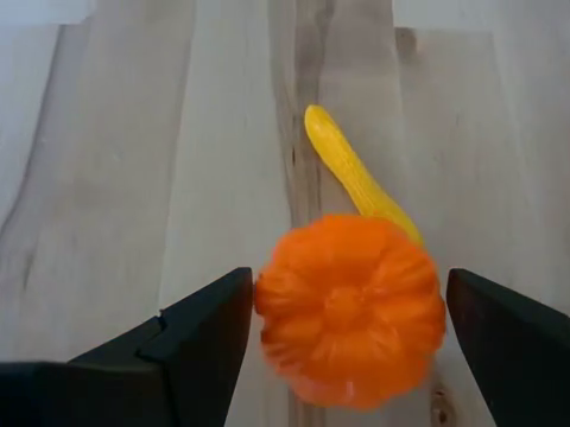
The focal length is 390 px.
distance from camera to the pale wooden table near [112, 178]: 5.8 inches
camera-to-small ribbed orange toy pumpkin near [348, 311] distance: 3.7 inches
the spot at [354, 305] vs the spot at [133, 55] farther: the spot at [133, 55]
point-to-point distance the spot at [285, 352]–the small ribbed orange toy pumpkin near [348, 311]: 0.7 inches
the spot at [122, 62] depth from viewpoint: 6.5 inches
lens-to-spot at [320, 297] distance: 3.8 inches
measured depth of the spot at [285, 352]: 3.7 inches
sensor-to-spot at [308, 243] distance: 4.0 inches
